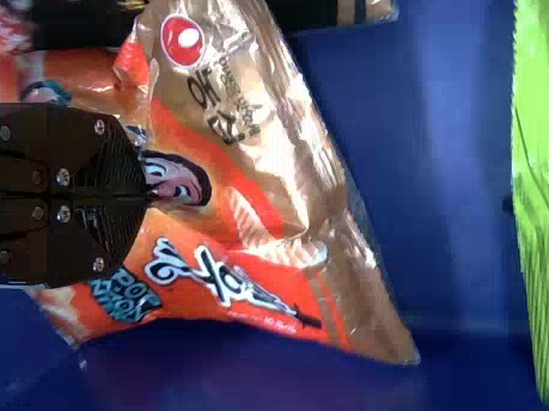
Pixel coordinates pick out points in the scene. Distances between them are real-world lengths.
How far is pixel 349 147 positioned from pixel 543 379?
4.23 inches

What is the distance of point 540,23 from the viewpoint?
12.0 cm

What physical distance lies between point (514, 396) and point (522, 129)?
0.10 meters

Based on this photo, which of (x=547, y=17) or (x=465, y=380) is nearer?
(x=547, y=17)

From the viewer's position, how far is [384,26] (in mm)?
164

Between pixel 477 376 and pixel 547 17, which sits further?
pixel 477 376

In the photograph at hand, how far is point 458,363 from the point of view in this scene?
0.18m

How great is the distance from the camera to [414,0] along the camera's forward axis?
15.6 centimetres

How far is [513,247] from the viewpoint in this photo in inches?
6.97

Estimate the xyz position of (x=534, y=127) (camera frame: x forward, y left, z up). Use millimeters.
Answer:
(128, -74, 22)

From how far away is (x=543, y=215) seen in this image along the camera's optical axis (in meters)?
0.14

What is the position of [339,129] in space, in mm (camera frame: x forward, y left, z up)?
(186, -26, 30)

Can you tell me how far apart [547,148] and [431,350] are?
3.99 inches

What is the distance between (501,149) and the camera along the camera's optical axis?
16.5 centimetres

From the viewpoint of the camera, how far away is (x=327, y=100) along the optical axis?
0.18 meters

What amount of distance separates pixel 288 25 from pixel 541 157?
0.308 feet
